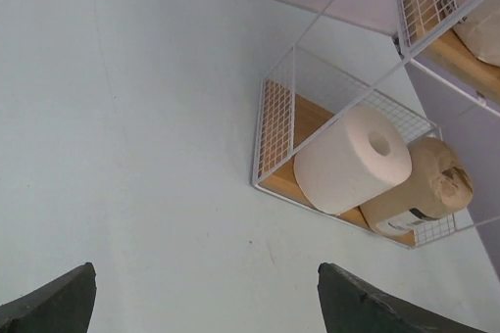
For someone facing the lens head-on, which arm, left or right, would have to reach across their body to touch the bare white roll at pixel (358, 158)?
right
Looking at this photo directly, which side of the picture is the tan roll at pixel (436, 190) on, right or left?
right
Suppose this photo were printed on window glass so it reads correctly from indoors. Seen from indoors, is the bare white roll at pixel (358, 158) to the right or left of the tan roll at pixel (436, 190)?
left
